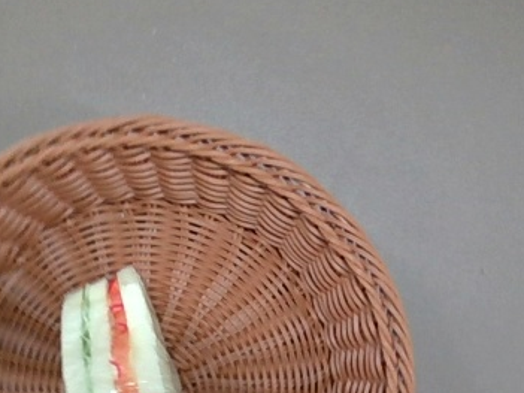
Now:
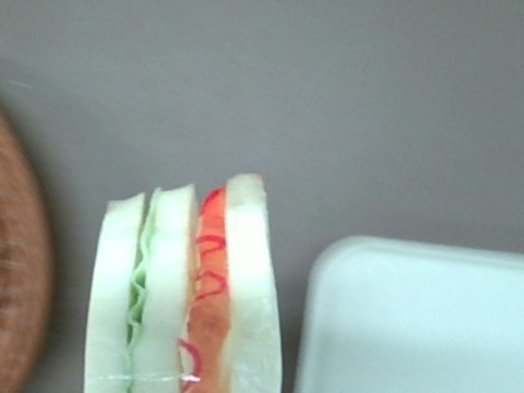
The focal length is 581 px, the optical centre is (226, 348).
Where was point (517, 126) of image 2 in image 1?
out of view
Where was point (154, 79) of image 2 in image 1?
[517, 311]
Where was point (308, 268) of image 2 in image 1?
out of view
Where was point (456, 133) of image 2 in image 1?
out of view
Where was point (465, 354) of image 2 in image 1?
out of view
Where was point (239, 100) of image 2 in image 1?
out of view
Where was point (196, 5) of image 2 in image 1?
out of view
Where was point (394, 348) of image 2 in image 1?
out of view
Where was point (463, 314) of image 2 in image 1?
out of view
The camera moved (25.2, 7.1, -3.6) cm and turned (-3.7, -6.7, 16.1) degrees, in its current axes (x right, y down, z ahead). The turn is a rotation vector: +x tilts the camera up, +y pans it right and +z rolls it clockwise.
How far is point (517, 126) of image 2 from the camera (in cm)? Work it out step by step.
Match in image 1: out of view, so can't triangulate
Depth ≈ 36.7 cm
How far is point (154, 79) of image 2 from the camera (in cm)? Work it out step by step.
Match in image 1: (517, 311)
Lens distortion: small
Without the rotation = (517, 311) rotated by (3.7, 6.7, -16.1) degrees = (581, 174)
Parallax in x = 581 − 154 = 427 px
Pixels from centre = 581 − 226 = 355 px
Depth = (focal length × move right − pixels from centre × move ahead) ÷ parallax = (581 × 25.2 − 355 × (-3.6)) ÷ 427 = (14641.2 − (-1278)) ÷ 427 = 15919.2 ÷ 427 = 37.3 cm
